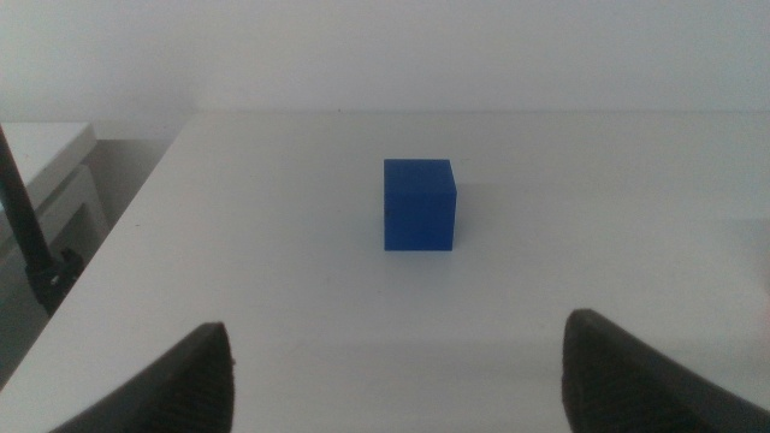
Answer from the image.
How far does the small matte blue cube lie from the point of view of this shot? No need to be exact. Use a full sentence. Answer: The small matte blue cube appears at a camera distance of 15 inches.
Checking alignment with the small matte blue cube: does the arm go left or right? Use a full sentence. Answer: To line up with the small matte blue cube, the gripper must shift right.
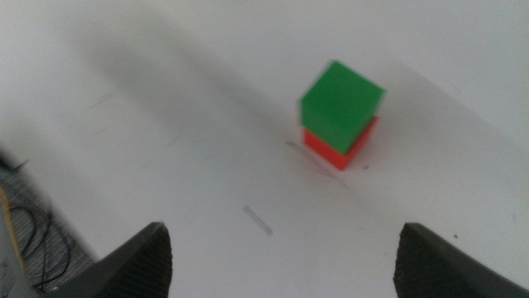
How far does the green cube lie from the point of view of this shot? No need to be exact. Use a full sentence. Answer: The green cube appears at a camera distance of 13 inches.
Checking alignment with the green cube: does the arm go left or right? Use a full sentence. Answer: To line up with the green cube, the gripper must shift right.
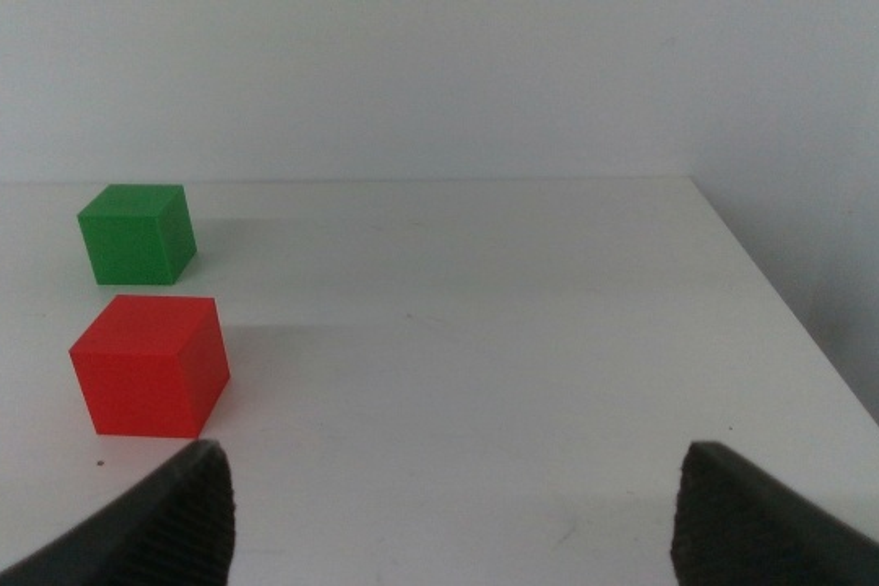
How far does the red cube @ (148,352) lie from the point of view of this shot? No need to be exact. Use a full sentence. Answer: The red cube @ (148,352) appears at a camera distance of 14 inches.
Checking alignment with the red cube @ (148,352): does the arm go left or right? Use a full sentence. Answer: To line up with the red cube @ (148,352), the gripper must shift left.
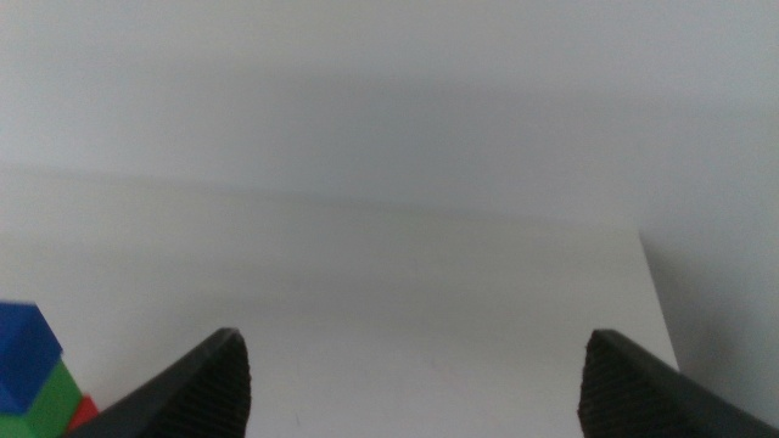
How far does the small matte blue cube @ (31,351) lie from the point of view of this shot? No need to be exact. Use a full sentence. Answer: The small matte blue cube @ (31,351) appears at a camera distance of 14 inches.
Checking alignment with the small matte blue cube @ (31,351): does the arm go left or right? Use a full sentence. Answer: To line up with the small matte blue cube @ (31,351), the gripper must shift left.
